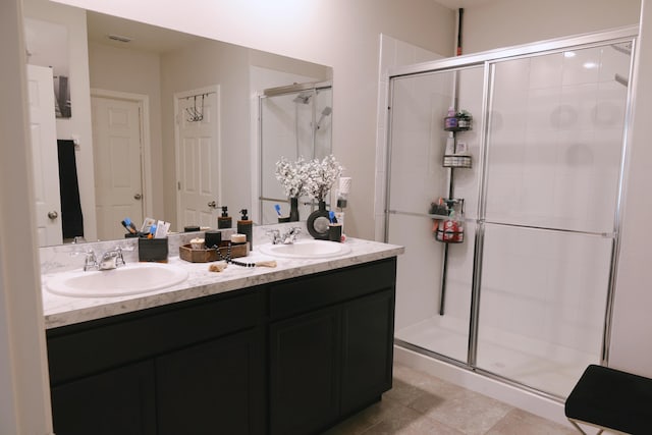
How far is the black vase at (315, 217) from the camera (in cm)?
254.9
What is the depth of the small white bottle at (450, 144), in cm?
338.9
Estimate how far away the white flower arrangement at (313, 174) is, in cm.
258.4
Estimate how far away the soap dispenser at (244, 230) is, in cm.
224.0
